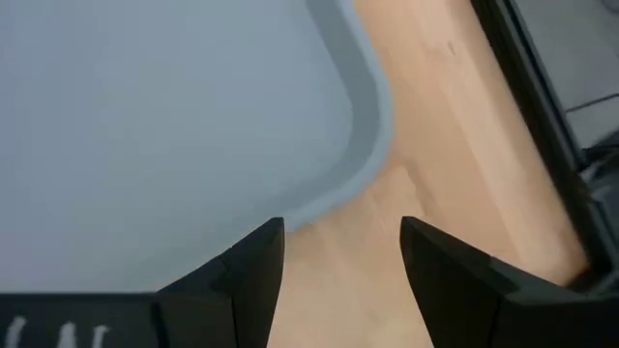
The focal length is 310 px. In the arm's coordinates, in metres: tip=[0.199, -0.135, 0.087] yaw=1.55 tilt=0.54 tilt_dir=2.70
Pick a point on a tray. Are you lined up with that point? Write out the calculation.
Tray: at (196, 110)
Going straight down, the gripper lands at: (292, 222)
Error right in the picture: about -0.061 m
Error up in the picture: about 0.069 m
Picture right, in the arm's axes = (cos(yaw), sin(yaw)) = (cos(1.55), sin(1.55)) = (0.021, 1.000)
Picture up, in the arm's axes = (-sin(yaw), cos(yaw)) = (-1.000, 0.021)
Move = error right * picture right + error up * picture up = -0.061 * (0.021, 1.000) + 0.069 * (-1.000, 0.021) = (-0.070, -0.060) m
New position = tip + move = (0.199, -0.135) + (-0.070, -0.060) = (0.129, -0.195) m
Length of the move = sqrt((-0.070)^2 + (-0.060)^2) = 0.092 m
Lined up (within 0.02 m)? 0.092 >= 0.02, so no
